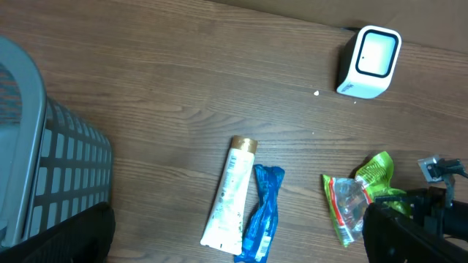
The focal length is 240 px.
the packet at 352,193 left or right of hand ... right
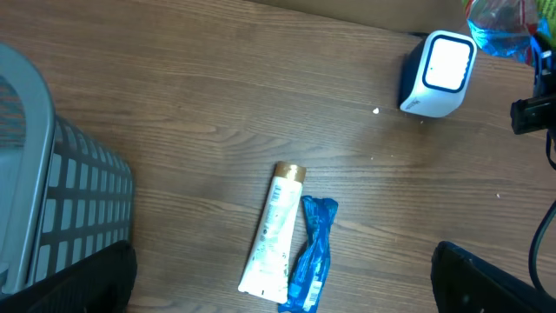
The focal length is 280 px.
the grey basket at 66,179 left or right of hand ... left
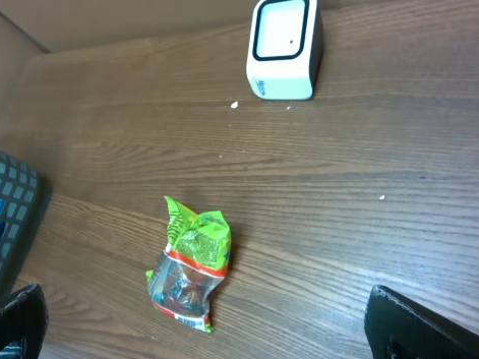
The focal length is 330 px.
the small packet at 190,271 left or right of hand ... left
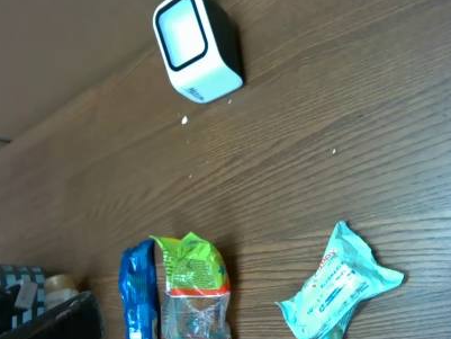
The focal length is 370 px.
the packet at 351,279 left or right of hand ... right
